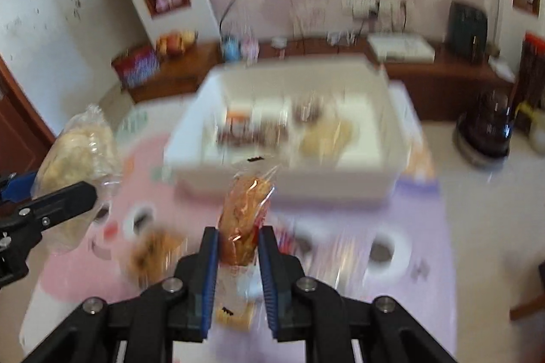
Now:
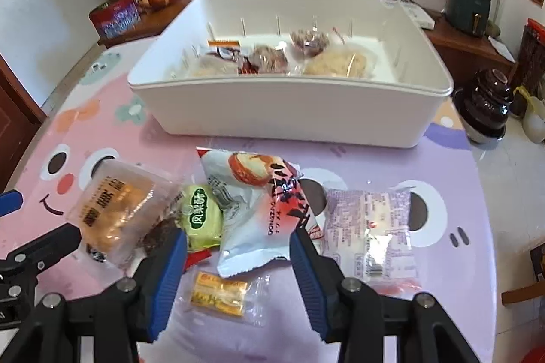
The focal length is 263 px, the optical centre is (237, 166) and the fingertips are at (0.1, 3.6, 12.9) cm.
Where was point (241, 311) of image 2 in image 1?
[250, 330]
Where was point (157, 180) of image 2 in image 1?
[189, 236]
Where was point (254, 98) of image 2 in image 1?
[262, 175]
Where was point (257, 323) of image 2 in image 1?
[261, 340]
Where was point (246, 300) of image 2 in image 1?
[253, 322]
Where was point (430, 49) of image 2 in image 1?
[401, 123]
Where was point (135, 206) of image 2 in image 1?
[173, 255]
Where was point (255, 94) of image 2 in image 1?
[262, 173]
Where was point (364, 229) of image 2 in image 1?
[334, 273]
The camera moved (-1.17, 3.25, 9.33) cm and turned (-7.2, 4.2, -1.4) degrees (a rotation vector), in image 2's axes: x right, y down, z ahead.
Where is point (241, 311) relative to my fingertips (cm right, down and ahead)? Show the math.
Match in image 1: (250, 330)
Lens distortion: too large to triangulate
Estimated depth ≈ 17.1 cm
Right of the camera ≈ 0.3 cm
Down from the camera ≈ 10.6 cm
From the fingertips = (right, down, depth) - fingertips = (0.3, 10.6, 17.1) - (0.1, 3.6, 12.9) = (0.2, 7.0, 4.2) cm
Between the fingers? no
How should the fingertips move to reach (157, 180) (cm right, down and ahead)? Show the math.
Match in image 1: (189, 236)
Lens distortion: too large to triangulate
Estimated depth ≈ 22.5 cm
Right of the camera ≈ -7.1 cm
Down from the camera ≈ 1.3 cm
From the fingertips = (right, down, depth) - fingertips = (-7.1, 1.3, 22.5) - (0.1, 3.6, 12.9) = (-7.2, -2.3, 9.6) cm
Between the fingers? no
